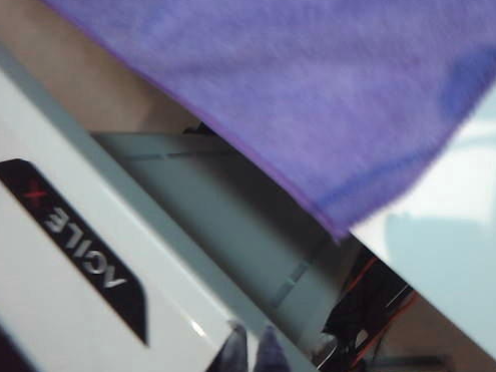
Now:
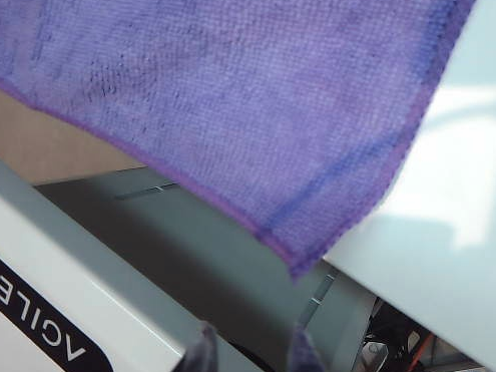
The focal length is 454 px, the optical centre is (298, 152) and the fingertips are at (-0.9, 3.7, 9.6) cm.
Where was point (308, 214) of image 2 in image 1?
[348, 195]
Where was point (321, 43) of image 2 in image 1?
[387, 74]
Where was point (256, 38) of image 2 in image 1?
[336, 59]
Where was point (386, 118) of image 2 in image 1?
[422, 137]
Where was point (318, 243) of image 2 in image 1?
[352, 218]
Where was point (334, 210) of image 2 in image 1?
[369, 195]
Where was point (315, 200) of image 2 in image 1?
[354, 186]
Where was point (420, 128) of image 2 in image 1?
[445, 148]
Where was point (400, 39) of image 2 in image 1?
[445, 83]
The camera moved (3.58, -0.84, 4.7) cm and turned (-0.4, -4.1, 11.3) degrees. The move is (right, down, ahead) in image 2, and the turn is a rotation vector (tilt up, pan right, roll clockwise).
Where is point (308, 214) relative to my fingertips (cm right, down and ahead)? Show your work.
In image 1: (348, 195)
Lens distortion: small
Without the rotation = (348, 195) rotated by (0.4, 4.1, -11.3) degrees = (388, 178)
Parallax in x = 388 - 308 = 80 px
Pixels from centre = 388 - 298 = 90 px
Depth = (focal length * move right - pixels from centre * move ahead) / parallax = (454 * 3.58 - 90 * 4.7) / 80 = (1625.32 - 423) / 80 = 1202.32 / 80 = 15.0 cm
Right of the camera = (x - centre x) * depth / focal length = (308 - 298) * 15.0 / 454 = 0.3 cm
Down from the camera = (y - centre y) * depth / focal length = (214 - 152) * 15.0 / 454 = 2.0 cm
Offset = (right, down, depth) - fingertips = (0.3, 2.0, 15.0) - (-0.9, 3.7, 9.6) = (1.2, -1.7, 5.4) cm
Would the fingertips close on that exact spot? no
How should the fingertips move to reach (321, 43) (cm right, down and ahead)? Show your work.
In image 1: (387, 74)
Lens distortion: small
Without the rotation = (387, 74) rotated by (0.4, 4.1, -11.3) degrees = (403, 50)
Parallax in x = 403 - 321 = 82 px
Pixels from centre = 403 - 298 = 105 px
Depth = (focal length * move right - pixels from centre * move ahead) / parallax = (454 * 3.58 - 105 * 4.7) / 82 = (1625.32 - 493.5) / 82 = 1131.82 / 82 = 13.8 cm
Right of the camera = (x - centre x) * depth / focal length = (321 - 298) * 13.8 / 454 = 0.7 cm
Down from the camera = (y - centre y) * depth / focal length = (43 - 152) * 13.8 / 454 = -3.3 cm
Offset = (right, down, depth) - fingertips = (0.7, -3.3, 13.8) - (-0.9, 3.7, 9.6) = (1.6, -7.0, 4.2) cm
Would the fingertips close on that exact spot? no
